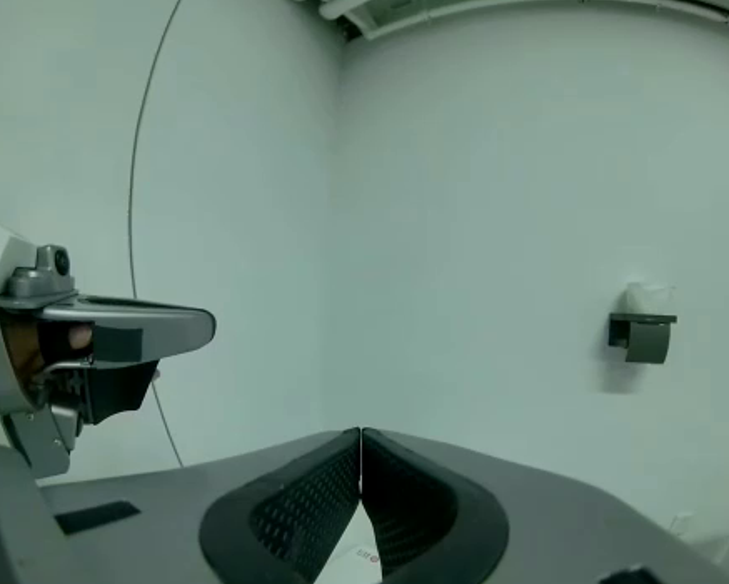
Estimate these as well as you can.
[request] Which one is deeper in the image, the surface at (579, 222) or the surface at (364, 117)?
[reply] The surface at (364, 117)
[request] Is the surface at (499, 406) more than 100 cm from where the picture was taken? Yes or no?
[reply] No
[request] Next, the distance between the surface at (162, 252) and the surface at (364, 117). I need it in cm. Roughly is fine.
[reply] 103 cm
